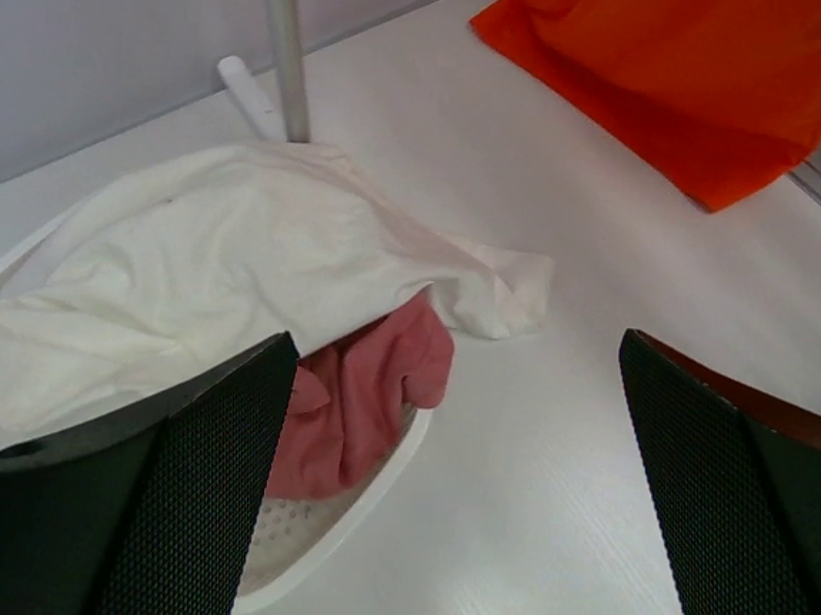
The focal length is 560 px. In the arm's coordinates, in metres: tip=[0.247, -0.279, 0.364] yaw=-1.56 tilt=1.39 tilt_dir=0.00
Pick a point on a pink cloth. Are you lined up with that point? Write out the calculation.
Pink cloth: pixel (364, 394)
Where the gripper would land, going straight down: (438, 505)
Offset right in the picture ≈ -0.058 m
Offset up in the picture ≈ 0.071 m
Picture right, in the arm's axes = (cos(yaw), sin(yaw)) = (cos(-1.56), sin(-1.56)) = (0.011, -1.000)
Picture up, in the arm's axes = (-sin(yaw), cos(yaw)) = (1.000, 0.011)
Move = offset right × picture right + offset up × picture up = -0.058 × (0.011, -1.000) + 0.071 × (1.000, 0.011) = (0.070, 0.059) m
New position = tip + move = (0.247, -0.279) + (0.070, 0.059) = (0.317, -0.220) m
Length of the move = √(0.070² + 0.059²) = 0.092 m
Lined up (within 0.02 m)? 0.092 ≥ 0.02, so no
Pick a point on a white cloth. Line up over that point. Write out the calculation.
White cloth: pixel (214, 258)
Where the gripper would land, going straight down: (438, 505)
Offset right in the picture ≈ -0.166 m
Offset up in the picture ≈ 0.151 m
Picture right, in the arm's axes = (cos(yaw), sin(yaw)) = (cos(-1.56), sin(-1.56)) = (0.011, -1.000)
Picture up, in the arm's axes = (-sin(yaw), cos(yaw)) = (1.000, 0.011)
Move = offset right × picture right + offset up × picture up = -0.166 × (0.011, -1.000) + 0.151 × (1.000, 0.011) = (0.149, 0.168) m
New position = tip + move = (0.247, -0.279) + (0.149, 0.168) = (0.396, -0.111) m
Length of the move = √(0.149² + 0.168²) = 0.225 m
Already lined up (within 0.02 m)? 0.225 ≥ 0.02, so no
